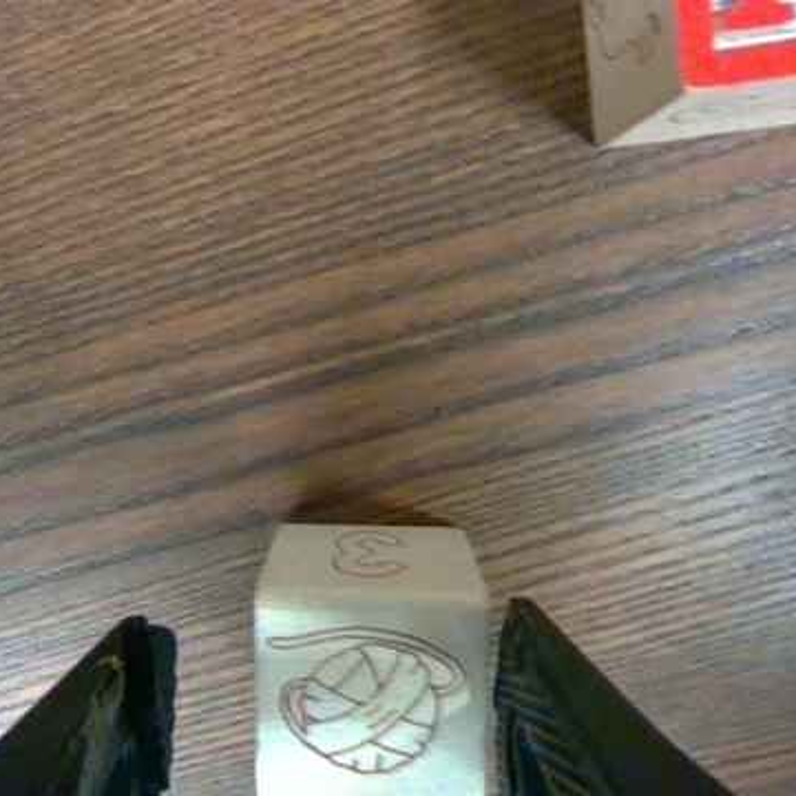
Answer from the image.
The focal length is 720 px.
sideways move needed to align with the wooden cube at x=374, y=598? Answer in cm. Round it.
Answer:
right 1
